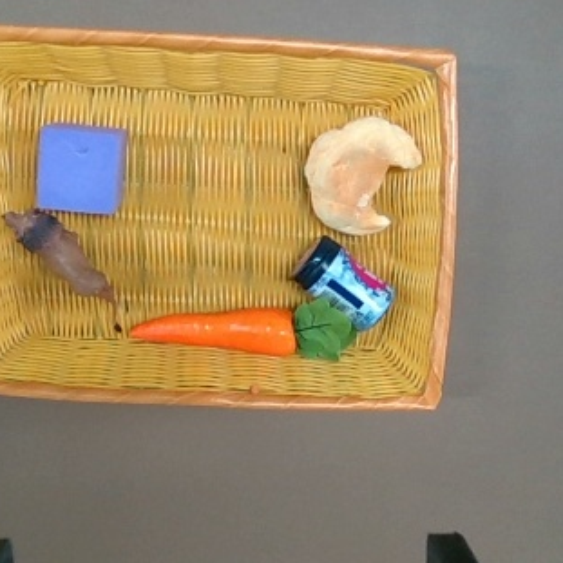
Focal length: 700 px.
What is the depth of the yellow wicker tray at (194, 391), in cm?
54.5
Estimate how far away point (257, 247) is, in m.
0.610
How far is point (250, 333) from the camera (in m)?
0.595
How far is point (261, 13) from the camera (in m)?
0.581
